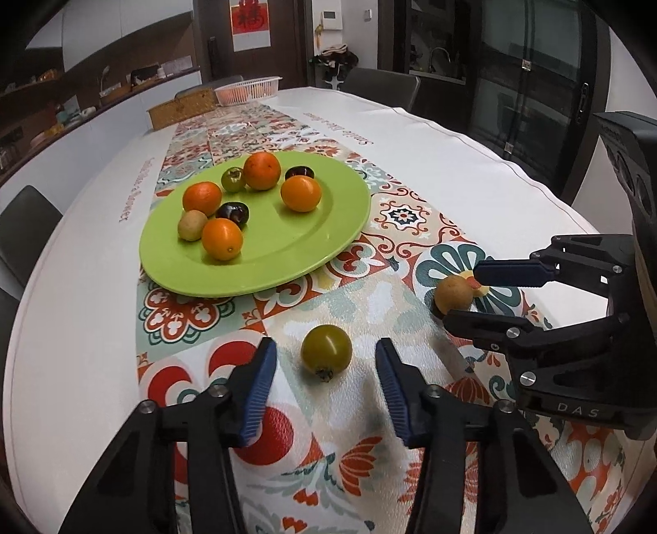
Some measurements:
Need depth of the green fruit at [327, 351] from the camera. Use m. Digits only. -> 0.117
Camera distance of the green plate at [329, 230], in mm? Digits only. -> 187
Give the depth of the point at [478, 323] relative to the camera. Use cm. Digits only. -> 11.4
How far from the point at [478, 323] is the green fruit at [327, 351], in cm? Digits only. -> 8.0
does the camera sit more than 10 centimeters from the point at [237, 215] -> yes
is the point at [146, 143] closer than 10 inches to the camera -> no
